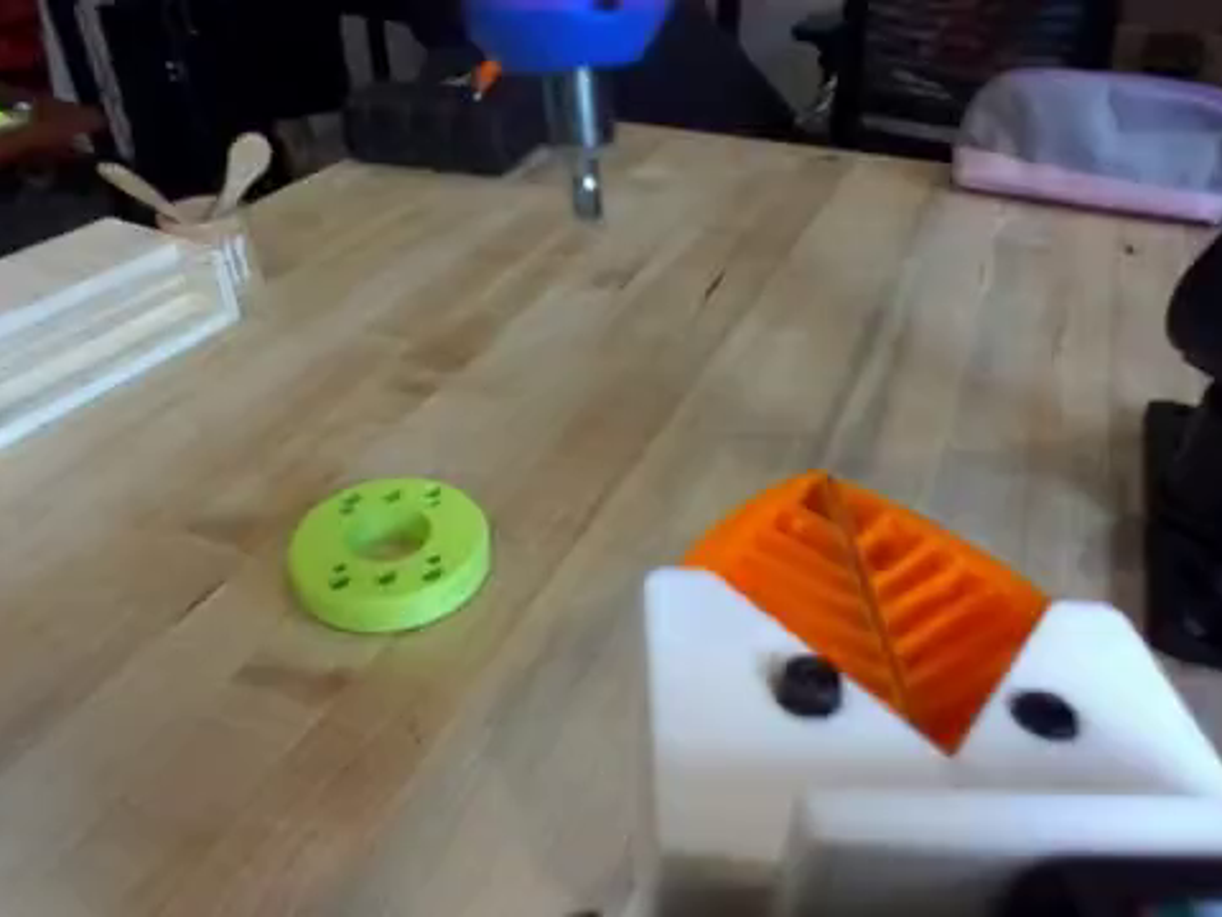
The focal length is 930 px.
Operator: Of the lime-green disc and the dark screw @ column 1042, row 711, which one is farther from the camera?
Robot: The lime-green disc.
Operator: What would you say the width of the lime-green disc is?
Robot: Approximately 0.088 m.
